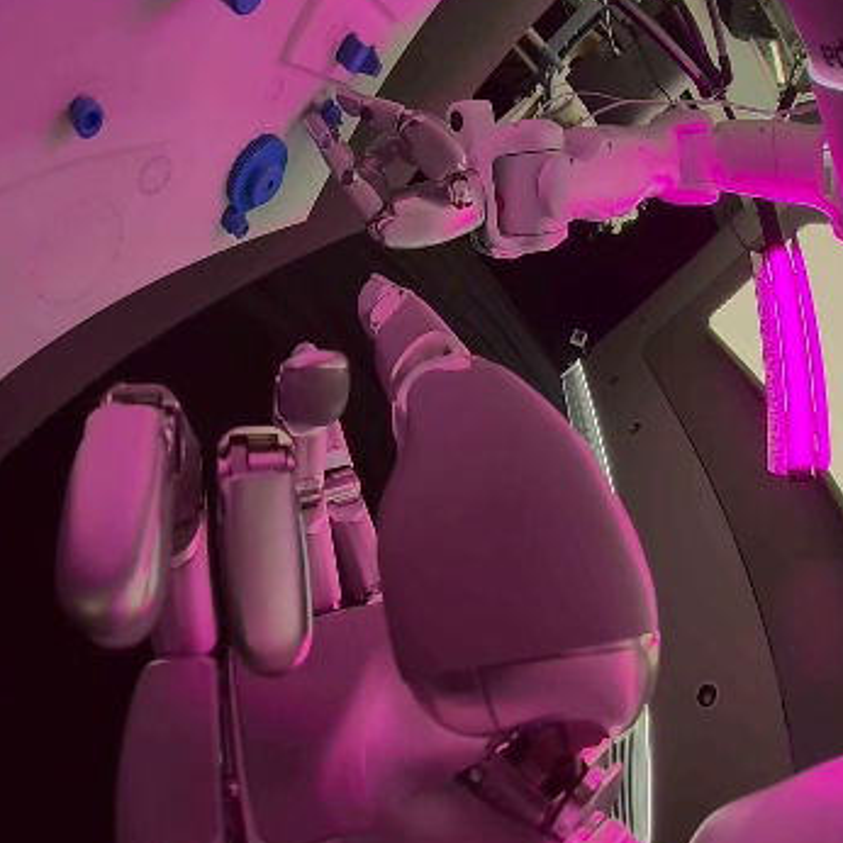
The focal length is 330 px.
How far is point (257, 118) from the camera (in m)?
0.199
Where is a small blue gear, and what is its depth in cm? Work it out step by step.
Pixel: (259, 166)
Edge pixels: (239, 210), (275, 138)
Apparent size = √((275 − 239)² + (210 − 138)²) = 80 px
Physical size ≈ 5.8 cm
Distance from the camera = focal length × physical size / apparent size = 330 × 5.8 / 80 = 23.9 cm
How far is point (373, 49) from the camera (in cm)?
22.0
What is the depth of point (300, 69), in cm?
19.4
